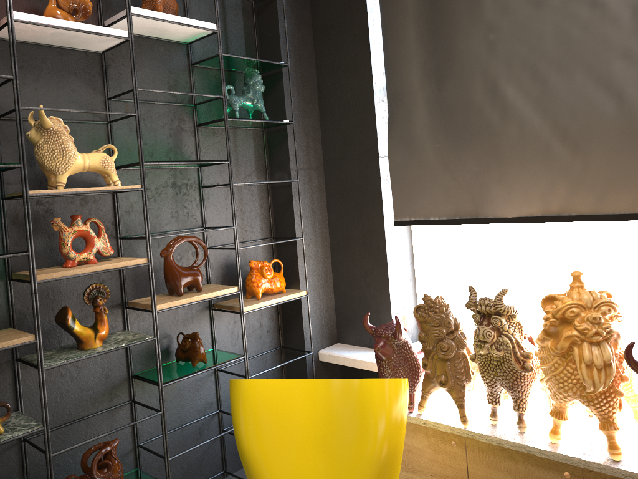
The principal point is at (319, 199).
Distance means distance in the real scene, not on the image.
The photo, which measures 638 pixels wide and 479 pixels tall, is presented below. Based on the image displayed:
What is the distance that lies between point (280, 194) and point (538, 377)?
176 cm

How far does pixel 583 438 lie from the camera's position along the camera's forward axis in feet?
6.78

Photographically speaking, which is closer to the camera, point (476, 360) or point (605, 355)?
point (605, 355)

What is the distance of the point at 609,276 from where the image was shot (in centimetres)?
268

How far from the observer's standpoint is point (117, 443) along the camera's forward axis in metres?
2.42

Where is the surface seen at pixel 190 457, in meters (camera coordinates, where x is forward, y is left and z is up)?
(2.89, 0.67, -1.35)

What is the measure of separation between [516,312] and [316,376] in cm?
162

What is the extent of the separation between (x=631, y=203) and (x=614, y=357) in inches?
31.6

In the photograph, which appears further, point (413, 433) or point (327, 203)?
point (327, 203)

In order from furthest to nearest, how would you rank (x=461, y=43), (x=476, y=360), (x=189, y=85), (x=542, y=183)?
(x=189, y=85)
(x=461, y=43)
(x=542, y=183)
(x=476, y=360)

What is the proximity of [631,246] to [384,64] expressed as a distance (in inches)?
64.8

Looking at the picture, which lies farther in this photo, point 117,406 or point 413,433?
point 117,406

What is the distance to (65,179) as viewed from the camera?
227 cm

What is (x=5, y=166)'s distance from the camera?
6.76 feet

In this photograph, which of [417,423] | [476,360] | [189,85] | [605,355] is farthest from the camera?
[189,85]

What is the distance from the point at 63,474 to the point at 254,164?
183 centimetres

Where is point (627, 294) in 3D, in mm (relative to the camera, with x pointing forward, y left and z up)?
(2629, -1473, -451)

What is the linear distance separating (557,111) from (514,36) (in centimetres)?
42

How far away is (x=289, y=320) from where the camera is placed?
3378 mm

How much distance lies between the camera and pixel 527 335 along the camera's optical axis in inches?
91.1

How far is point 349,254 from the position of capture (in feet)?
11.2

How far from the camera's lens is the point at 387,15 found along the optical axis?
3.11 m

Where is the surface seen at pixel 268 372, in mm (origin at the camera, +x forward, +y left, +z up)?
(3315, 305, -1040)
